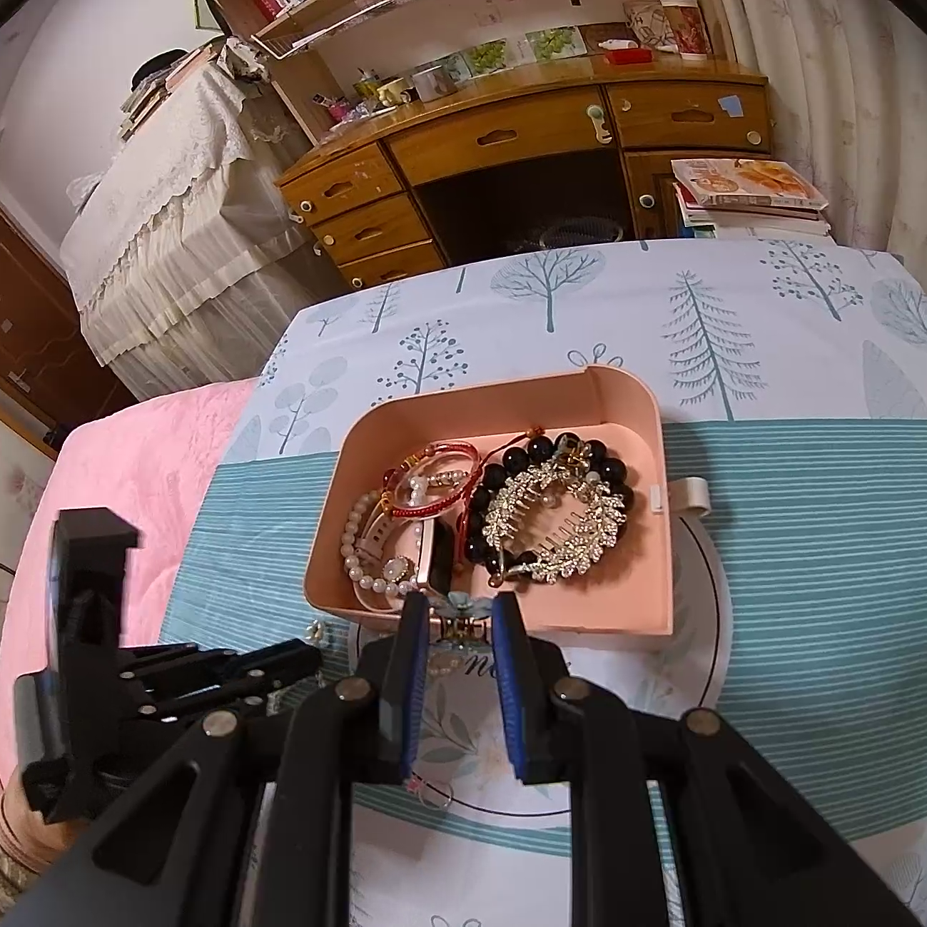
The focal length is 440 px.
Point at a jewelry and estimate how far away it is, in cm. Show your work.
Location: (578, 467)
Edges: (468, 514), (632, 502)
Size in the image = sqrt((632 - 468)^2 + (514 - 502)^2) = 164 px
Actual size: about 8.6 cm
Depth = focal length * actual size / size in the image = 440 * 8.6 / 164 = 23.1 cm
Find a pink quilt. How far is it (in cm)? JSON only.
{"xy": [145, 461], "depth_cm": 75.8}
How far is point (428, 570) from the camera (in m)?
0.216
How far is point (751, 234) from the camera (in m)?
0.490
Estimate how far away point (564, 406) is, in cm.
23.5
